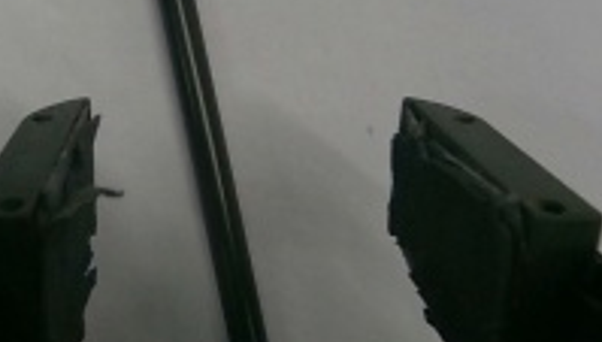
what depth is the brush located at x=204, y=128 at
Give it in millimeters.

Roughly 130 mm.

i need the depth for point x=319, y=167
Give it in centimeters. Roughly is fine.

The camera is 14 cm from point x=319, y=167.

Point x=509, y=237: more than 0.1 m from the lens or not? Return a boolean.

false

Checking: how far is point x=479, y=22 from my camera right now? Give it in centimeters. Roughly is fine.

I'd say 14 cm.

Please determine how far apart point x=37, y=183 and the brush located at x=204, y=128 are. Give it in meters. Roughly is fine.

That's roughly 0.06 m.

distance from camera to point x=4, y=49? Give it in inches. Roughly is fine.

That's 5 in.

